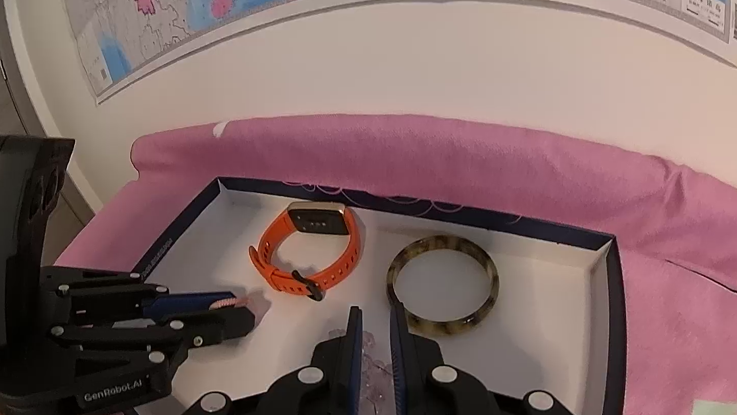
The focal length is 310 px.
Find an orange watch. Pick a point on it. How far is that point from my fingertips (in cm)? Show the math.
Where the fingertips would meet: pixel (375, 325), depth ~ 12.9 cm
Orange watch: pixel (304, 218), depth ~ 20.5 cm
Ahead = object depth - fingertip depth = 20.5 - 12.9 = 7.6 cm
Right of the fingertips ~ -4.6 cm
Down from the fingertips ~ -5.0 cm
Straight-line distance = sqrt(ahead**2 + right**2 + down**2) = sqrt(7.6**2 + (-4.6)**2 + (-5.0)**2) = 10.2 cm
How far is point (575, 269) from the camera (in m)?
0.155
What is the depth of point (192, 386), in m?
0.149
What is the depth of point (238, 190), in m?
0.245
